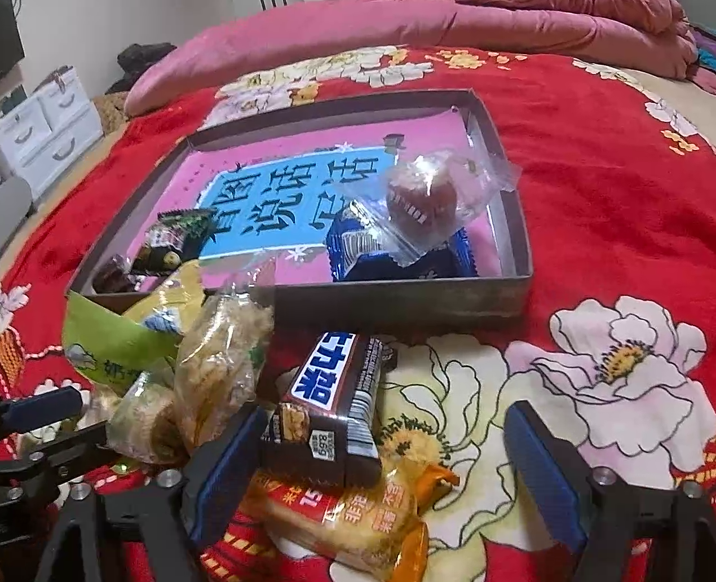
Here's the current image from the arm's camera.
What's the distance to the orange packet near (x=347, y=521) from the camera position? Tell me briefly.
Answer: About 8.7 cm.
Which object, the spot at (x=548, y=89) or the spot at (x=516, y=297), has more distance to the camera? Tell me briefly.
Answer: That would be the spot at (x=548, y=89).
What's farther from the viewpoint: the spot at (x=401, y=416) or the chocolate bar? Tell me briefly.
Answer: The spot at (x=401, y=416) sits farther back.
Find a pink quilt. Give the pixel, then the depth in centimetres.
Answer: (x=392, y=25), 49.0 cm
